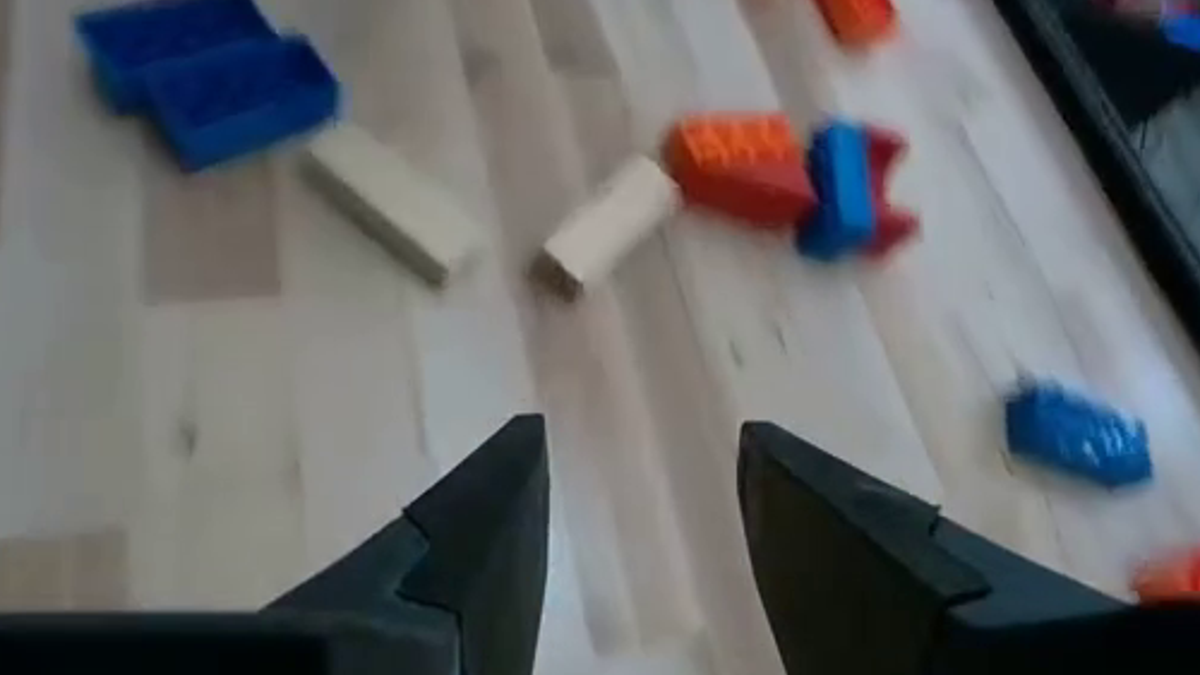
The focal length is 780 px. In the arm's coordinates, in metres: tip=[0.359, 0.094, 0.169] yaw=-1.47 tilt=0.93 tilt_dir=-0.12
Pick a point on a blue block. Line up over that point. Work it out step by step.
Blue block: at (145, 34)
Spot straight below the gripper: (457, 633)
Offset right in the image ~ -0.142 m
Offset up in the image ~ 0.199 m
Image right, in the arm's axes = (cos(yaw), sin(yaw)) = (cos(-1.47), sin(-1.47)) = (0.101, -0.995)
Image up, in the arm's axes = (-sin(yaw), cos(yaw)) = (0.995, 0.101)
Move = offset right * image right + offset up * image up = -0.142 * (0.101, -0.995) + 0.199 * (0.995, 0.101) = (0.184, 0.161) m
Target = tip + move = (0.359, 0.094) + (0.184, 0.161) = (0.543, 0.255) m
Distance to move = sqrt(0.184**2 + 0.161**2) = 0.244 m
Lined up already (within 0.02 m)? 0.244 >= 0.02, so no
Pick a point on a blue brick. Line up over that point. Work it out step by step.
Blue brick: at (1074, 435)
Spot straight below the gripper: (457, 633)
Offset right in the image ~ 0.274 m
Offset up in the image ~ 0.096 m
Image right, in the arm's axes = (cos(yaw), sin(yaw)) = (cos(-1.47), sin(-1.47)) = (0.101, -0.995)
Image up, in the arm's axes = (-sin(yaw), cos(yaw)) = (0.995, 0.101)
Move = offset right * image right + offset up * image up = 0.274 * (0.101, -0.995) + 0.096 * (0.995, 0.101) = (0.123, -0.263) m
Target = tip + move = (0.359, 0.094) + (0.123, -0.263) = (0.482, -0.169) m
Distance to move = sqrt(0.123**2 + (-0.263)**2) = 0.290 m
Lined up already (within 0.02 m)? 0.290 >= 0.02, so no
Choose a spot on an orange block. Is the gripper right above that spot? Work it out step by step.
Orange block: at (733, 152)
Spot straight below the gripper: (457, 633)
Offset right in the image ~ 0.104 m
Offset up in the image ~ 0.208 m
Image right, in the arm's axes = (cos(yaw), sin(yaw)) = (cos(-1.47), sin(-1.47)) = (0.101, -0.995)
Image up, in the arm's axes = (-sin(yaw), cos(yaw)) = (0.995, 0.101)
Move = offset right * image right + offset up * image up = 0.104 * (0.101, -0.995) + 0.208 * (0.995, 0.101) = (0.217, -0.082) m
Target = tip + move = (0.359, 0.094) + (0.217, -0.082) = (0.576, 0.012) m
Distance to move = sqrt(0.217**2 + (-0.082)**2) = 0.232 m
Lined up (within 0.02 m)? 0.232 >= 0.02, so no
